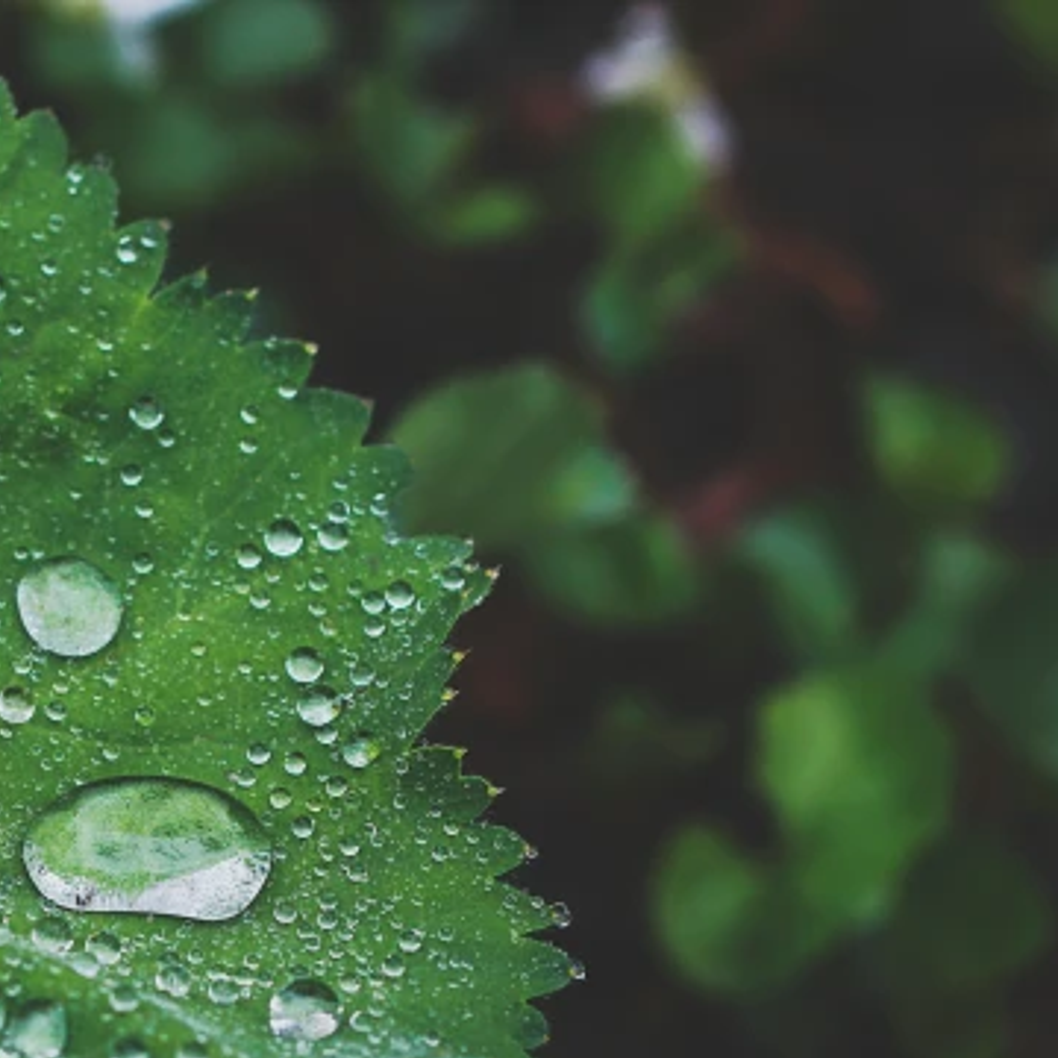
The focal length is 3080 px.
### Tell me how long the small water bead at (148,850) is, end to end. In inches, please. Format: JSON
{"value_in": 0.5}

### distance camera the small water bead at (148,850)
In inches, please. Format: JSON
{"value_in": 6.5}

